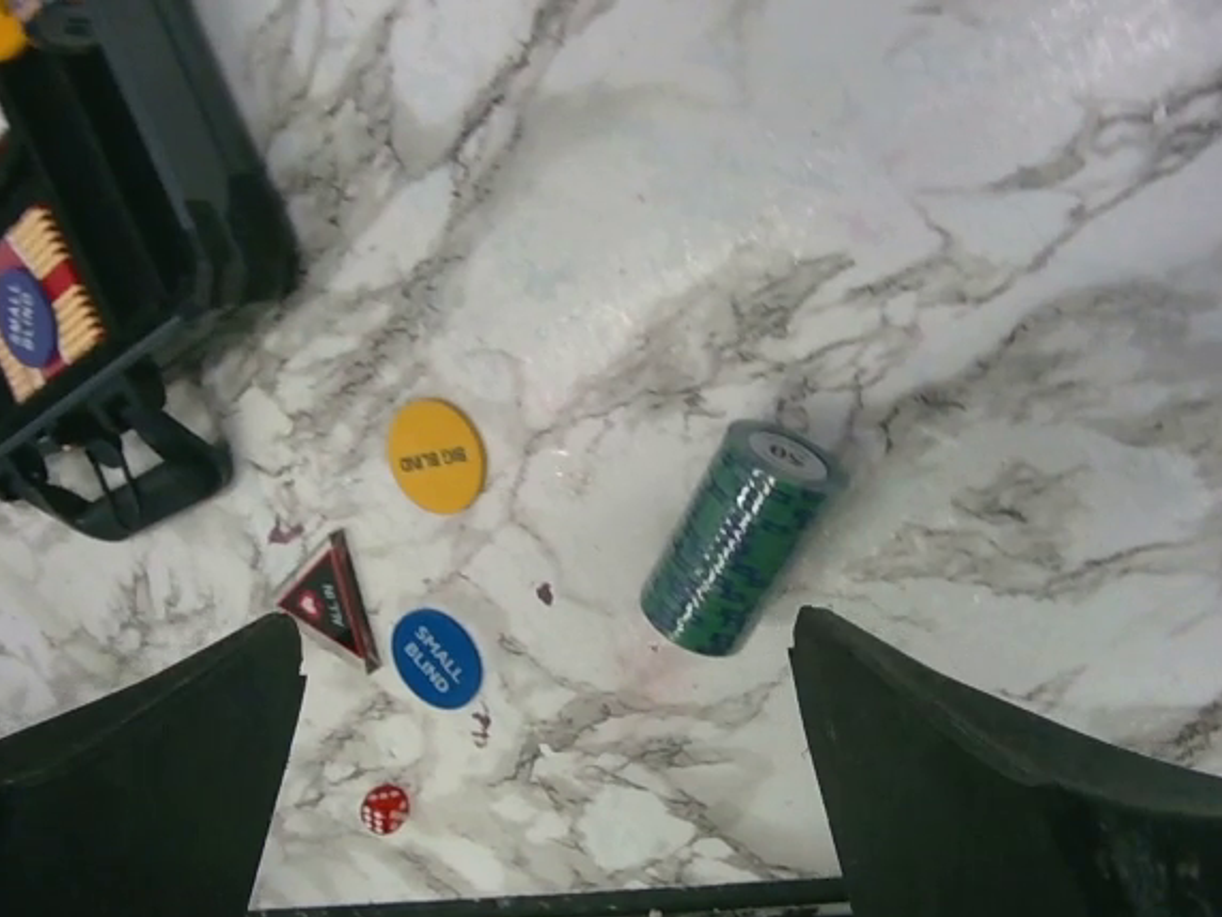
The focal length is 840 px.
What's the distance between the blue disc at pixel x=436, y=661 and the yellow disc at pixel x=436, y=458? 97mm.
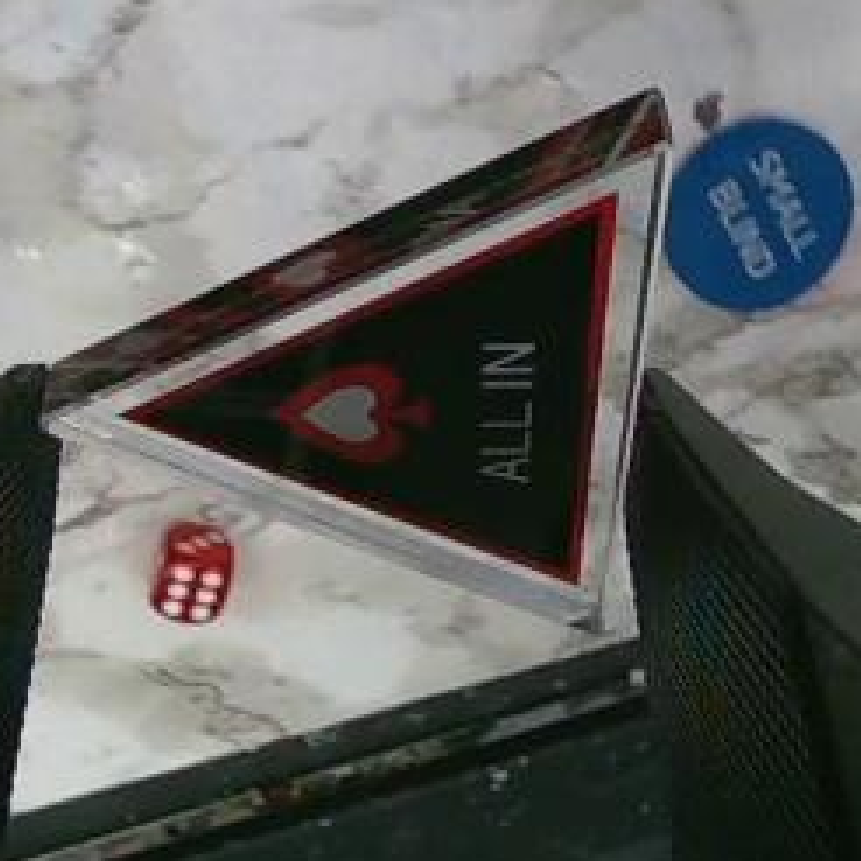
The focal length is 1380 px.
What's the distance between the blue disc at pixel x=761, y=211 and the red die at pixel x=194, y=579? 162mm.
